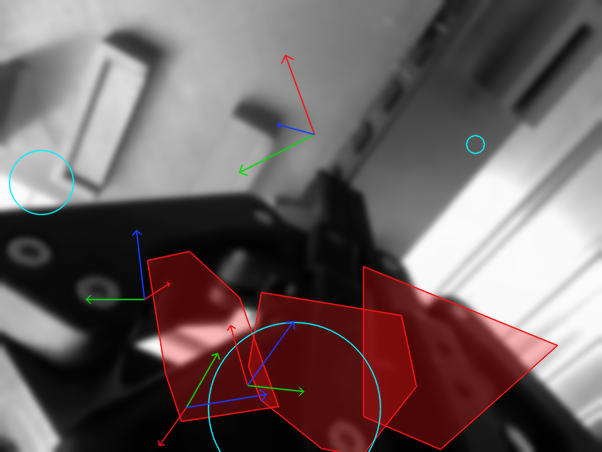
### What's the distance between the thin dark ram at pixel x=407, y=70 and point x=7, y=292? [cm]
approx. 12.6cm

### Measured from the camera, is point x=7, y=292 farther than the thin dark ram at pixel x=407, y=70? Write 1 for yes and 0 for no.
0

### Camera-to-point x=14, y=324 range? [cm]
approx. 6.8cm

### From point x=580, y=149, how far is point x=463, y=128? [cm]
approx. 4.9cm

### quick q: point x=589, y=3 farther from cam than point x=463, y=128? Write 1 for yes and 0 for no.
0

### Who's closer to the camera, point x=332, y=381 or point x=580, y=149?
point x=332, y=381

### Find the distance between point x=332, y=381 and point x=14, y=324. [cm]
approx. 4.7cm

